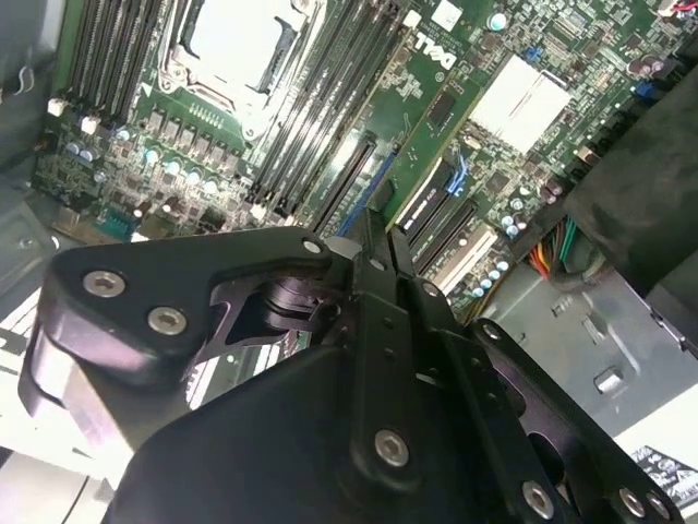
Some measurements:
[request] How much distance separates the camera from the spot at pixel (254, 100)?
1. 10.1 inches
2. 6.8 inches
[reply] 1
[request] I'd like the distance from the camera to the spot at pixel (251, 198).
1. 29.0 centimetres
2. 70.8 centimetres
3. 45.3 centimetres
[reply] 1
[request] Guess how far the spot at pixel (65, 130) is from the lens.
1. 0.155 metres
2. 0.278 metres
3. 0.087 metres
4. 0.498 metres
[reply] 2
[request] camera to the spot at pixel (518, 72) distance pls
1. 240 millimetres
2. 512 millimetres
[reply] 1
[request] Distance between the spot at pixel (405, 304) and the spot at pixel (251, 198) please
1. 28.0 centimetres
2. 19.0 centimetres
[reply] 2
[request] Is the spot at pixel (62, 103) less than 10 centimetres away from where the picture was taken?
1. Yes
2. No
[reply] 2
